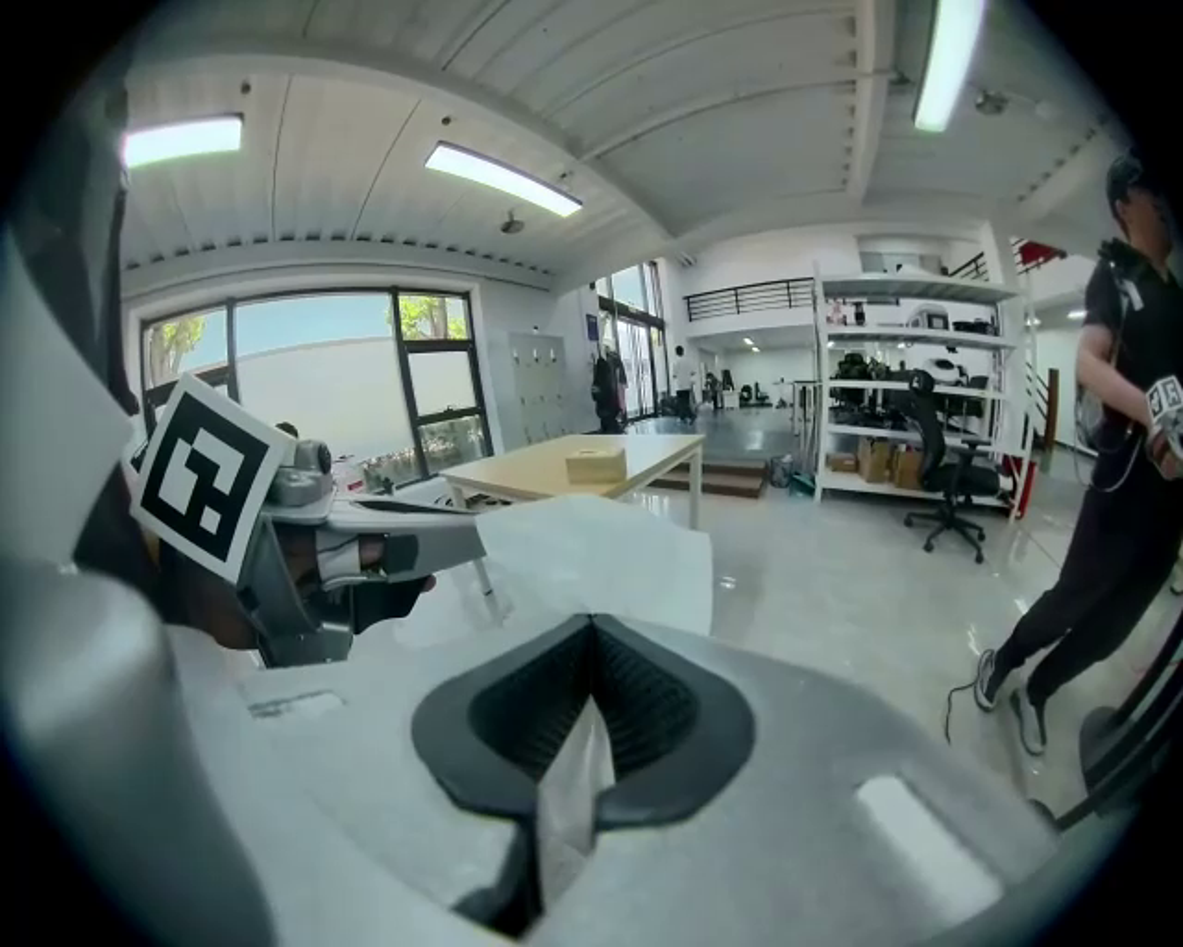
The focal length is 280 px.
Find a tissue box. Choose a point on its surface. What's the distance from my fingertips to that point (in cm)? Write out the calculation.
Where the fingertips would meet: pixel (577, 610), depth ≈ 10.7 cm
Tissue box: pixel (585, 465), depth ≈ 80.7 cm
Forward = object depth − fingertip depth = 80.7 − 10.7 = 70.0 cm
Right of the fingertips ≈ -2.2 cm
Down from the fingertips ≈ -9.1 cm
Straight-line distance = √(forward² + right² + down²) = √(70.0² + (-2.2)² + (-9.1)²) = 70.6 cm
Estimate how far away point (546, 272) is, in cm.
333.5
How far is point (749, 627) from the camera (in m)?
1.060
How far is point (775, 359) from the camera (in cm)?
453.1
